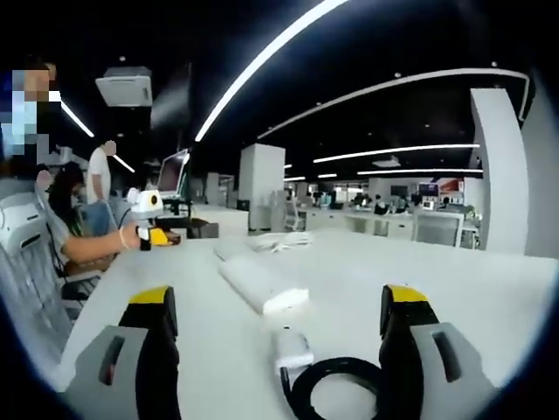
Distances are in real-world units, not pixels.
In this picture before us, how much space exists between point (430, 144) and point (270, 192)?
4499mm

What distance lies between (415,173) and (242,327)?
5.831 m

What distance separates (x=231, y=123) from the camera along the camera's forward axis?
4.170 meters

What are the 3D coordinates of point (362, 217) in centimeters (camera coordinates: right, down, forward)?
(124.5, 11.4, 255.9)

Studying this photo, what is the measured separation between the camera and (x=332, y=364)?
12.1 centimetres

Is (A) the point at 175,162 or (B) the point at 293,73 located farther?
(B) the point at 293,73

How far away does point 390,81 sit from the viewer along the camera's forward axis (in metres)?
1.790

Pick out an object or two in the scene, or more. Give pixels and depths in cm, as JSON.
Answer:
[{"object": "power strip", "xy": [262, 286], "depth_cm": 29.9}]

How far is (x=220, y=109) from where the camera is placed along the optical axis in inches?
115.88

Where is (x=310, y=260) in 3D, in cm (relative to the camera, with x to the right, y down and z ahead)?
(9.7, 15.3, 54.2)

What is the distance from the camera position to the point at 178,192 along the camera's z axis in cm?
82.4

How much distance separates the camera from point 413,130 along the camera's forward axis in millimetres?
2971

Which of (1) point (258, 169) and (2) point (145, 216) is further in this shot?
(1) point (258, 169)

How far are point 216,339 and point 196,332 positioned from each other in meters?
0.030

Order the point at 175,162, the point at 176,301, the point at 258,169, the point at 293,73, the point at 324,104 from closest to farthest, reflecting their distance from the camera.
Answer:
the point at 176,301, the point at 175,162, the point at 293,73, the point at 324,104, the point at 258,169

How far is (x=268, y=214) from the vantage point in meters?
4.880

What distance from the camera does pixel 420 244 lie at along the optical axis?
2.280ft

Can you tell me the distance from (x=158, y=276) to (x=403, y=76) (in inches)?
118.77
